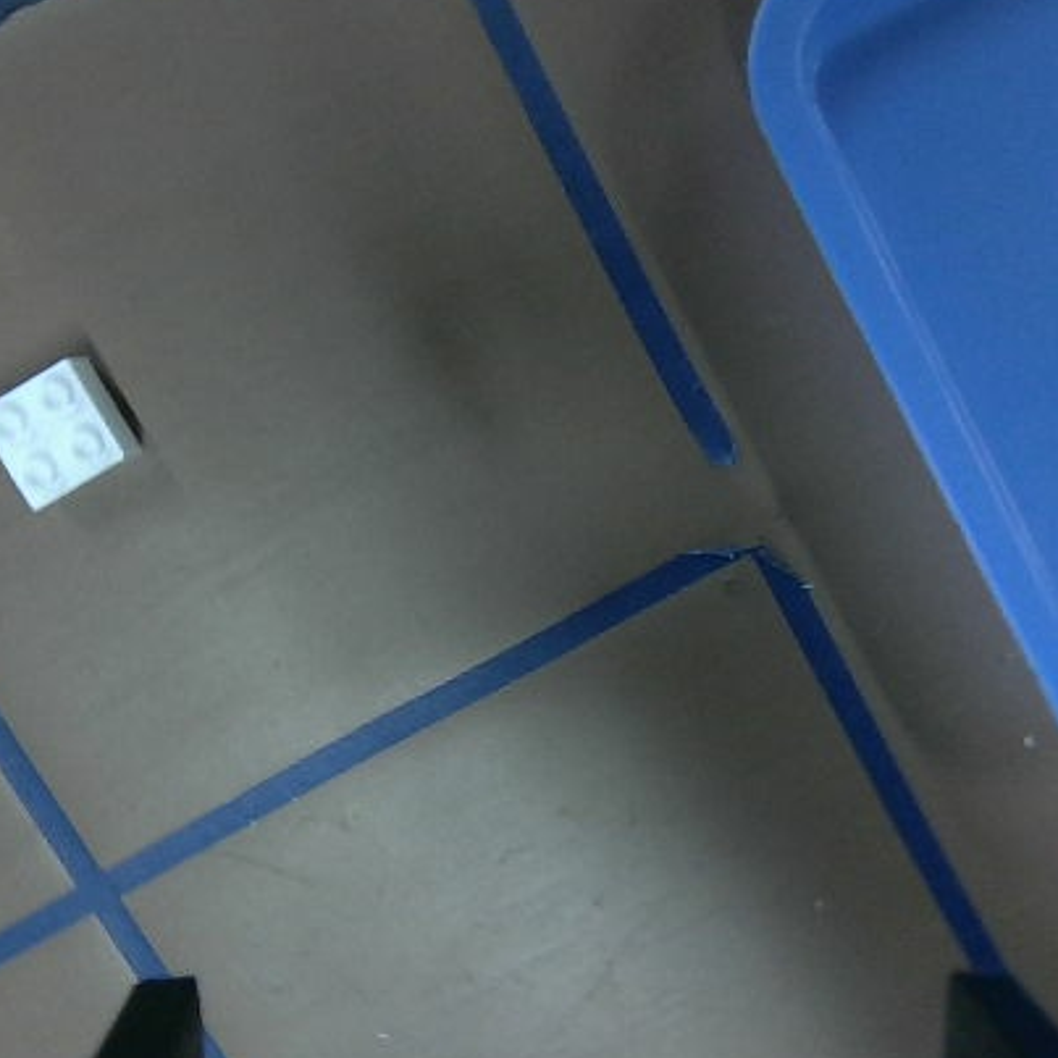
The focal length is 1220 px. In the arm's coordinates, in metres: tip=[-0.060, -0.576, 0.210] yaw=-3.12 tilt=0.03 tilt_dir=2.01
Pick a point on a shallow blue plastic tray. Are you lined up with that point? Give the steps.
Shallow blue plastic tray: pixel (1040, 127)
Where the gripper would land: (522, 640)
Offset right in the picture ≈ 0.154 m
Offset up in the picture ≈ 0.150 m
Picture right, in the arm's axes = (cos(yaw), sin(yaw)) = (cos(-3.12), sin(-3.12)) = (-1.000, -0.022)
Picture up, in the arm's axes = (-sin(yaw), cos(yaw)) = (0.022, -1.000)
Move = offset right * picture right + offset up * picture up = 0.154 * (-1.000, -0.022) + 0.150 * (0.022, -1.000) = (-0.151, -0.153) m
Target = tip + move = (-0.060, -0.576) + (-0.151, -0.153) = (-0.211, -0.729) m
Length of the move = sqrt((-0.151)^2 + (-0.153)^2) = 0.215 m
Lined up (within 0.02 m)? 0.215 >= 0.02, so no
